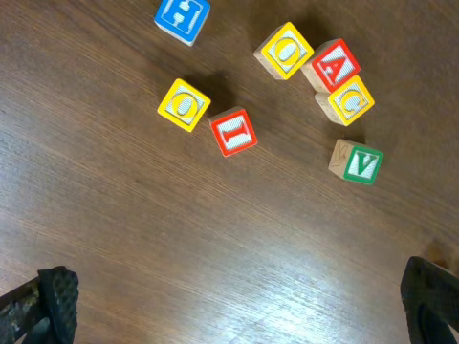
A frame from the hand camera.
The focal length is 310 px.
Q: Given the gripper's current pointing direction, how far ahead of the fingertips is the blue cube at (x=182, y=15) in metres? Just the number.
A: 0.173
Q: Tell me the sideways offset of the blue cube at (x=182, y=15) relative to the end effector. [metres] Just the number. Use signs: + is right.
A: -0.033
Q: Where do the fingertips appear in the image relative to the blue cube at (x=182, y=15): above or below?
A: below
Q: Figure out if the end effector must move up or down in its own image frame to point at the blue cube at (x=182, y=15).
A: up
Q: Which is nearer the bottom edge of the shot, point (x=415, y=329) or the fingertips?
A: point (x=415, y=329)
